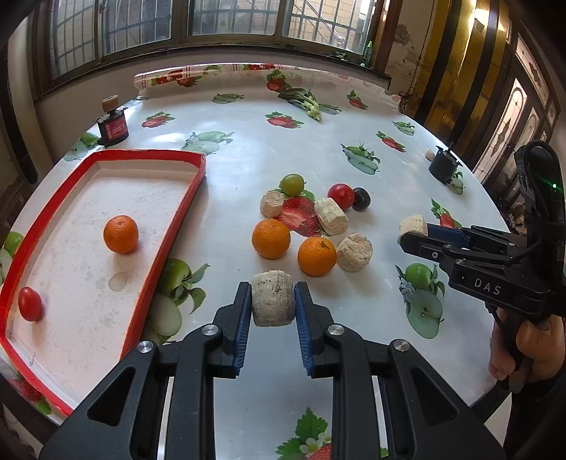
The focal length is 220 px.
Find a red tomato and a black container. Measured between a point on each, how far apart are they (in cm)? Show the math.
Red tomato: pixel (339, 192), depth ≈ 23.5 cm
Black container: pixel (443, 166), depth ≈ 34.2 cm
Difference across the image ≈ 30.3 cm
Depth difference = 34.2 - 23.5 = 10.7 cm
Distance = √(difference across the image² + depth difference²) = √(30.3² + 10.7²) = 32.1 cm
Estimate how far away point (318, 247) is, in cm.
17.9
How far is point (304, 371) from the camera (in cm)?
13.9
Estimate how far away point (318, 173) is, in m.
0.295
